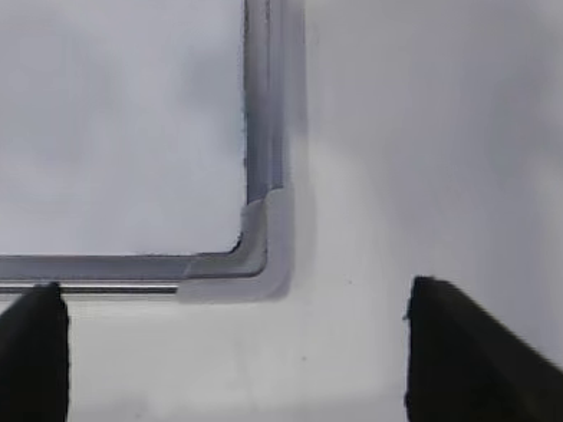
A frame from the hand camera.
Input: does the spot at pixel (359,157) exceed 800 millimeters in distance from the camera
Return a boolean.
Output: False
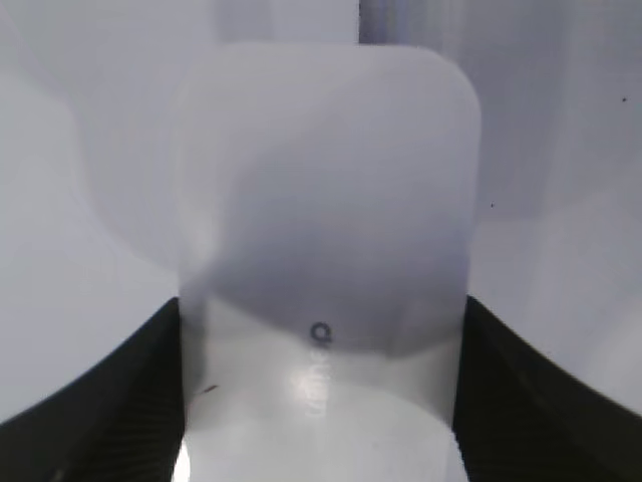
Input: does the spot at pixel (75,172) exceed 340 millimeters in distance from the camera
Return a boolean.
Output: False
